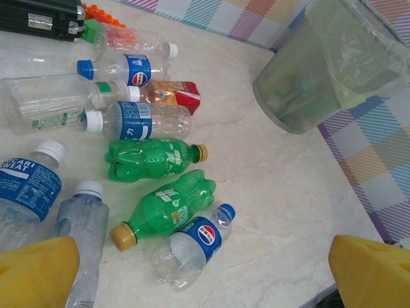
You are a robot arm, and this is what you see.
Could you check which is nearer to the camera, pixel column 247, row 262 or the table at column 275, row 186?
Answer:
pixel column 247, row 262
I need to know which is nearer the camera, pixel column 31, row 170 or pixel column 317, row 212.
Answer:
pixel column 31, row 170
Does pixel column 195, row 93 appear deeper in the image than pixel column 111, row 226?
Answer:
yes
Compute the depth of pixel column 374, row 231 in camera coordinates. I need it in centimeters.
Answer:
64.9 cm
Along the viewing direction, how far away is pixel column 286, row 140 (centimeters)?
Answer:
64.8 cm
